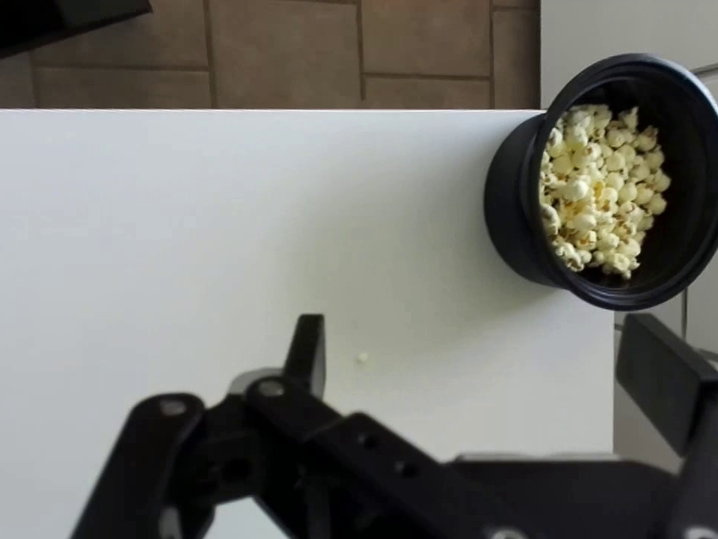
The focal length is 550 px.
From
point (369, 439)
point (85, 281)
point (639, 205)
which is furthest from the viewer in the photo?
point (639, 205)

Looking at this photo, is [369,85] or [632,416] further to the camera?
[369,85]

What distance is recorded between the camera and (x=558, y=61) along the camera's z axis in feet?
3.583

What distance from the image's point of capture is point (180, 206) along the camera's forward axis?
0.401m

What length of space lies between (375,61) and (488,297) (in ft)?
2.964

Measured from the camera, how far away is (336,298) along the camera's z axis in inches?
17.27

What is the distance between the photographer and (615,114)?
42.8 cm

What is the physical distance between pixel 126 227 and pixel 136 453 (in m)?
0.330

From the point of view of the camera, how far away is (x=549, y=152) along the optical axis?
1.334 ft

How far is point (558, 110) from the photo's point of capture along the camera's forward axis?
36.2cm

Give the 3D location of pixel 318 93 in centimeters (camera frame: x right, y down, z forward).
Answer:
(-8.9, -38.3, 120.0)

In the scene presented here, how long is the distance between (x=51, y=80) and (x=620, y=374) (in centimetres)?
118.7

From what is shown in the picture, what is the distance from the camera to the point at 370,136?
430 mm

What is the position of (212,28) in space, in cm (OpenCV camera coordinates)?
(-29.9, -49.1, 112.5)

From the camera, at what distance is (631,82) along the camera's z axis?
0.396 meters

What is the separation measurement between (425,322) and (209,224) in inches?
7.53

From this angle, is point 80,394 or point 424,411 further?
point 424,411
